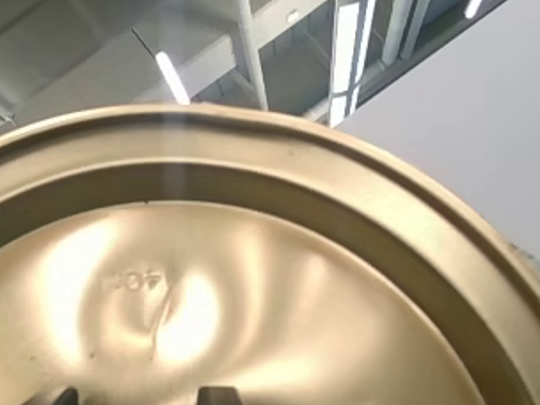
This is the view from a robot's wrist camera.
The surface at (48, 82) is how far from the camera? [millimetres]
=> around 2106 mm
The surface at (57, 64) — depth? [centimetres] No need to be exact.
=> around 205 cm
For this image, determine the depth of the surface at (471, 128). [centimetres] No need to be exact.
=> around 43 cm
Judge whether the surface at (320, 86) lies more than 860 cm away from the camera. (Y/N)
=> N
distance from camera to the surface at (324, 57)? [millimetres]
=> around 3573 mm
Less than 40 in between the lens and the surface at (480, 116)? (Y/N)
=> Y
